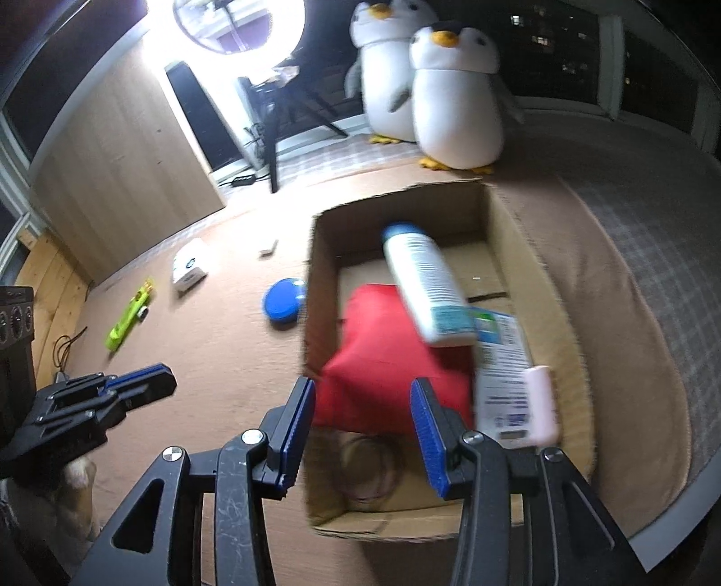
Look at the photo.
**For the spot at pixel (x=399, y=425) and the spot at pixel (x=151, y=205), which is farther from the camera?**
The spot at pixel (x=151, y=205), it's more distant.

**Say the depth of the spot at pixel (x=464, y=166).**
The camera is 31.5 centimeters from the spot at pixel (x=464, y=166).

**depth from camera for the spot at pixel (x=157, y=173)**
The spot at pixel (x=157, y=173) sits about 37.8 centimeters away.

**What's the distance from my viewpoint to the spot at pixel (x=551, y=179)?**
Roughly 28.8 centimeters.

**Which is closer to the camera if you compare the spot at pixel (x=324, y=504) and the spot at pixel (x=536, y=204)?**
The spot at pixel (x=324, y=504) sits closer.

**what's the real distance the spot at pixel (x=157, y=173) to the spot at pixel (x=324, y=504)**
The distance is about 58.8 centimeters.

